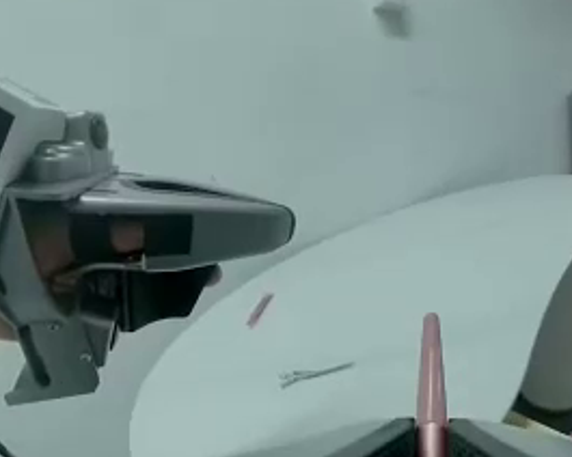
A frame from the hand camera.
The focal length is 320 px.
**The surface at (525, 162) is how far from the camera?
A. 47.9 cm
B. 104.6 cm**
B

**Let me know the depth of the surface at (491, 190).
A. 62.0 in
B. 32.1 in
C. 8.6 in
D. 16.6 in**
B

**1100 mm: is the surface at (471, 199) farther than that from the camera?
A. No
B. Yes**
A

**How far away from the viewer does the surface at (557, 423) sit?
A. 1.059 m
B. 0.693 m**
B

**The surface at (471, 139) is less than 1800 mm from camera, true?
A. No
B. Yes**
B

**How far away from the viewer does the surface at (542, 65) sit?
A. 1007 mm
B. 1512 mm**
A

